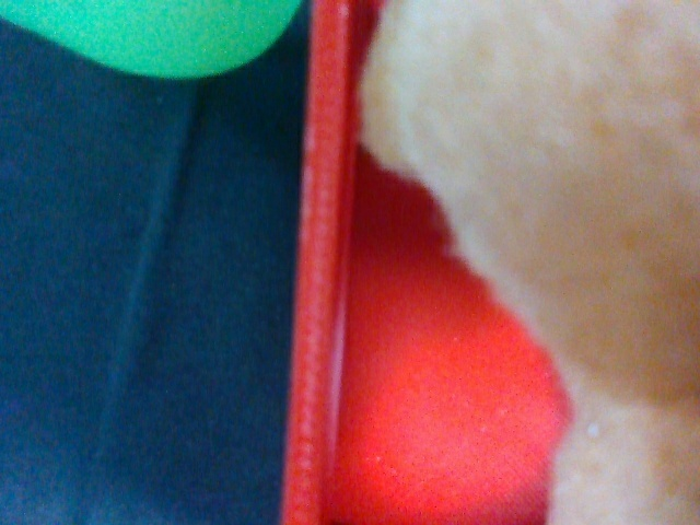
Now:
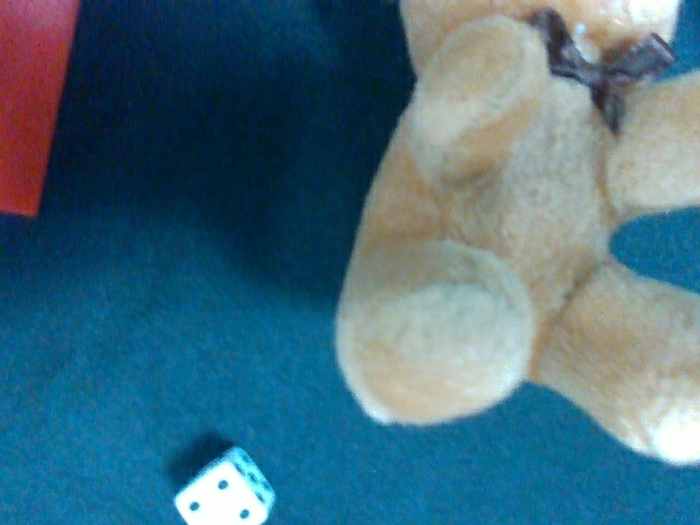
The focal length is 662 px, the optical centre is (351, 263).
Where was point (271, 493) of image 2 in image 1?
out of view
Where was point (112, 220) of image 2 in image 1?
out of view
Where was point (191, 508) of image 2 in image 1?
out of view
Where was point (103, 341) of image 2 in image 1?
out of view
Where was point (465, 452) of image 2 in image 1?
out of view
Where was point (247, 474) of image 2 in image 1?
out of view
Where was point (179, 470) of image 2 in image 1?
out of view
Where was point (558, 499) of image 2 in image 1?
out of view
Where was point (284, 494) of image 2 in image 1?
out of view
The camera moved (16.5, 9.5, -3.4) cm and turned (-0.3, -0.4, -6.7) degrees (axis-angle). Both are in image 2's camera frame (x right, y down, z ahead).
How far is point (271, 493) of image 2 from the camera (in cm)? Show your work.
Match in image 1: out of view, so can't triangulate
Depth: about 16.9 cm
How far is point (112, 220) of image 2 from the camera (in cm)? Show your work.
Match in image 1: out of view, so can't triangulate
Depth: about 17.2 cm
